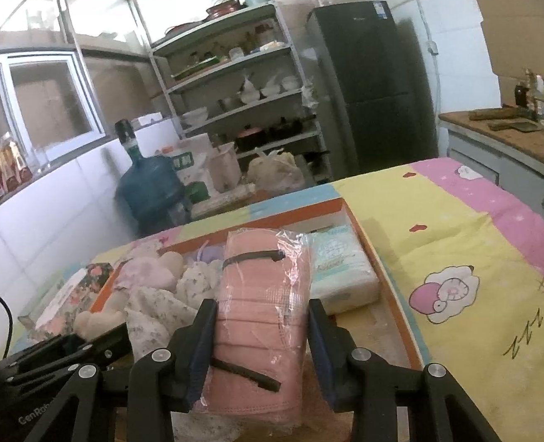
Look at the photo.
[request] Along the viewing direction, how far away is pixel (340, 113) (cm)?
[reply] 173.1 cm
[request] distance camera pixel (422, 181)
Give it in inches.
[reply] 12.1 in
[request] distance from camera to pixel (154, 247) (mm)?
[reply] 392 mm
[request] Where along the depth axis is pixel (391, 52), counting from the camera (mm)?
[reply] 1343 mm
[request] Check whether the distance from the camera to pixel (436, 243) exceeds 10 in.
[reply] no
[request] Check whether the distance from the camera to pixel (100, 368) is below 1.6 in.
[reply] no
